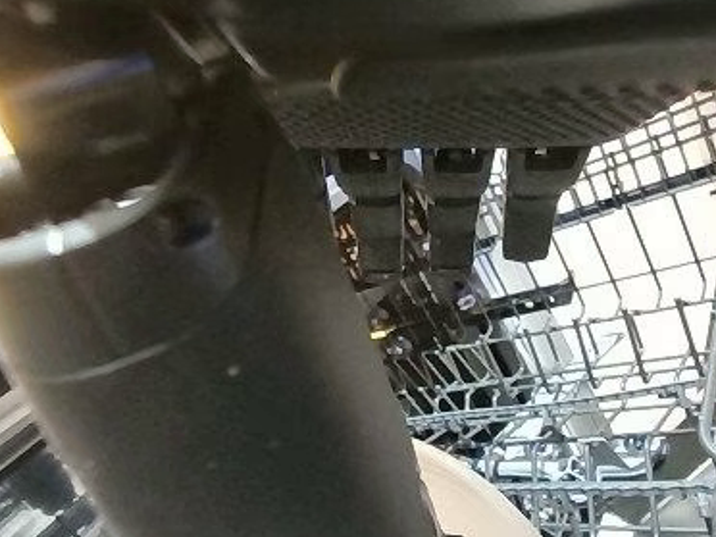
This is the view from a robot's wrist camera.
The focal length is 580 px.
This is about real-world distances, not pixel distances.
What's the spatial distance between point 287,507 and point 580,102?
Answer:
Around 5.7 cm
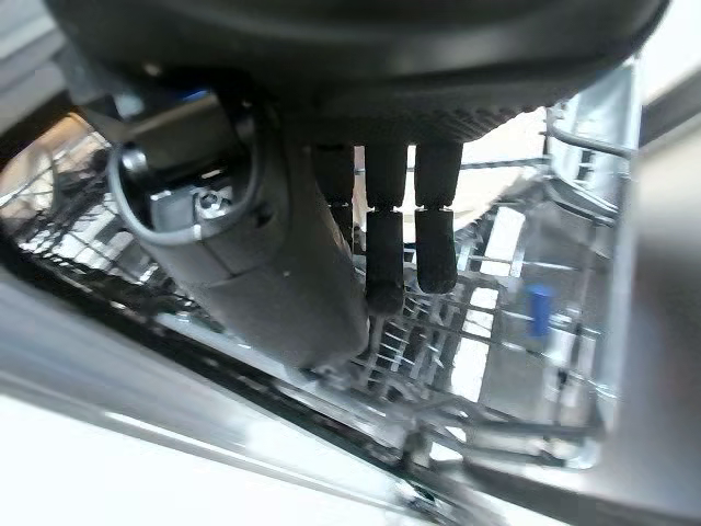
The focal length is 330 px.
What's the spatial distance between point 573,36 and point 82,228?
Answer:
Around 20.1 cm
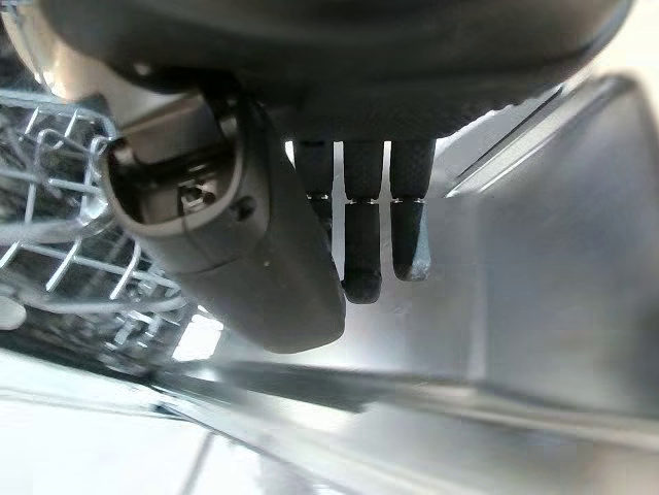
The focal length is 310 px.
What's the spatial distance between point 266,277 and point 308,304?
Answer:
Around 1.8 cm
